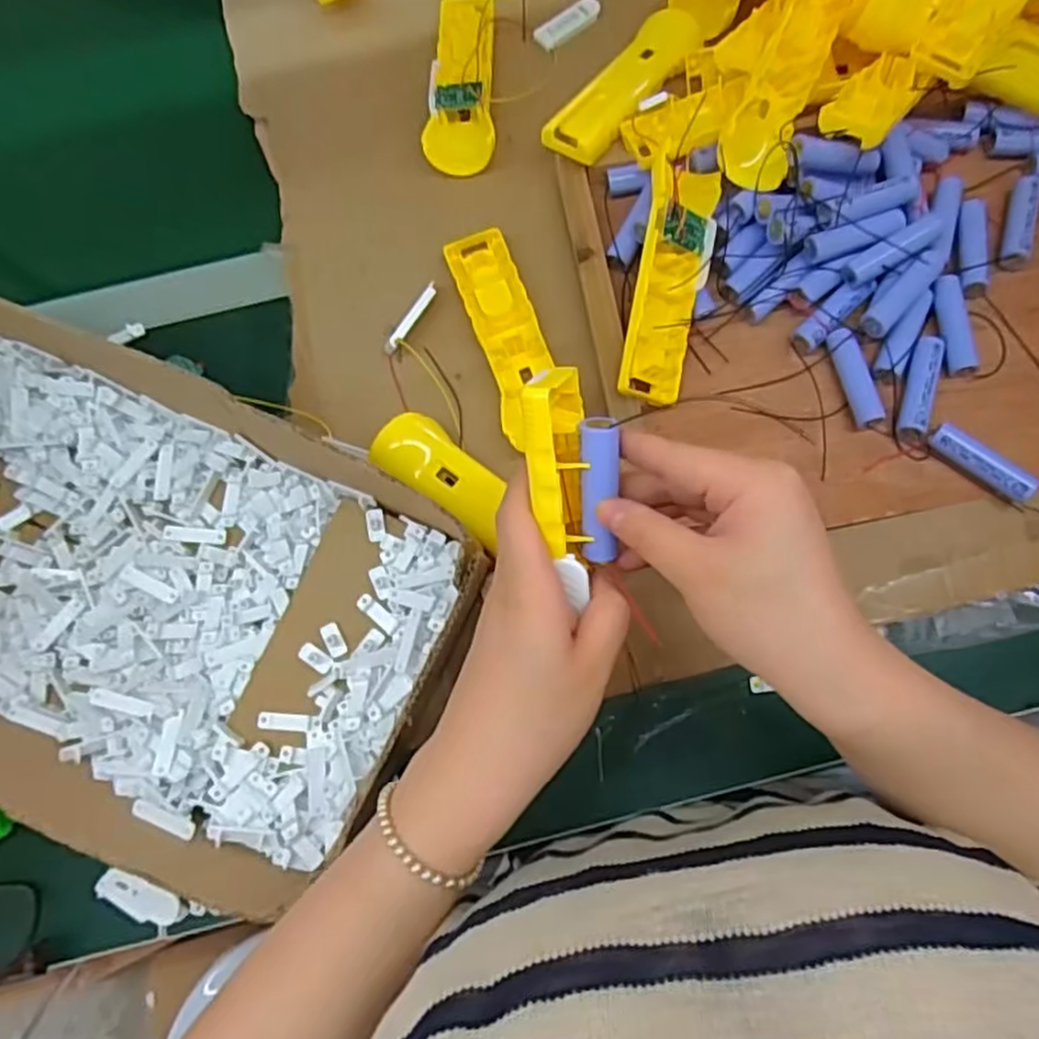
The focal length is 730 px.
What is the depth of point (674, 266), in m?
0.452
